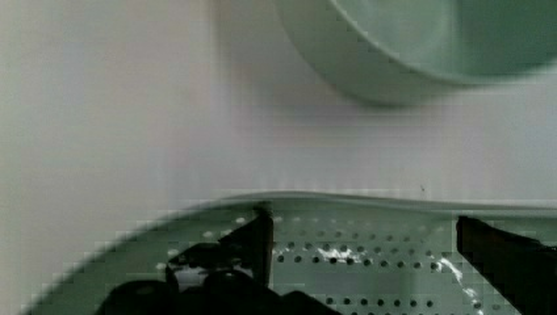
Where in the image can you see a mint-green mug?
[368, 59]

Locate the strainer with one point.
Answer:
(368,261)

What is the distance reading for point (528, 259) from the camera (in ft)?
0.409
